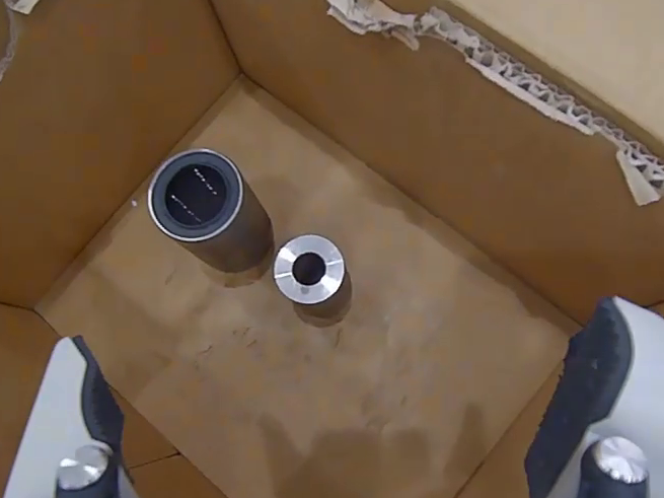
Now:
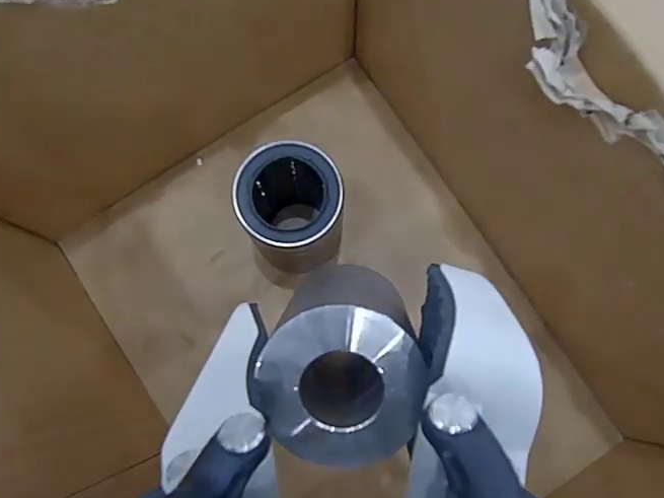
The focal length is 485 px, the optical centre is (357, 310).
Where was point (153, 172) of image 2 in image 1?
[97, 225]
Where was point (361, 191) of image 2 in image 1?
[279, 182]
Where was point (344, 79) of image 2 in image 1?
[238, 94]
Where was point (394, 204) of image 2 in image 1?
[311, 186]
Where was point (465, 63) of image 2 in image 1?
[305, 37]
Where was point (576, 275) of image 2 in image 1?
[468, 186]
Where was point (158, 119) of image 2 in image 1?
[80, 173]
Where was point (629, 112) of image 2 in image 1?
[415, 17]
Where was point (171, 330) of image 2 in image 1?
[147, 354]
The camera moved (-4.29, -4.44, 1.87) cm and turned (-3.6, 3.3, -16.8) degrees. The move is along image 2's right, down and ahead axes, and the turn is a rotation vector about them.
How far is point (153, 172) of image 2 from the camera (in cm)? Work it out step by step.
In image 1: (97, 225)
Lens distortion: small
Corrected for the turn = (97, 225) rotated by (3.6, -3.3, 16.8) degrees = (98, 111)
Parallax in y = 111 − 172 = -61 px
Pixels from centre = 111 − 310 = -199 px
Depth = (focal length × move down − pixels from centre × move ahead) / parallax = (485 × (-4.44) − (-199) × 1.87) / (-61) = (-2153.4 − (-372.13)) / (-61) = -1781.27 / (-61) = 29.2 cm
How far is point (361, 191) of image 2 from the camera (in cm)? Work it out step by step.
In image 1: (279, 182)
Lens distortion: small
Corrected for the turn = (279, 182) rotated by (3.6, -3.3, 16.8) degrees = (295, 126)
Parallax in x = 295 − 361 = -66 px
Pixels from centre = 295 − 357 = -62 px
Depth = (focal length × move right − pixels from centre × move ahead) / parallax = (485 × (-4.29) − (-62) × 1.87) / (-66) = (-2080.65 − (-115.94)) / (-66) = -1964.71 / (-66) = 29.8 cm
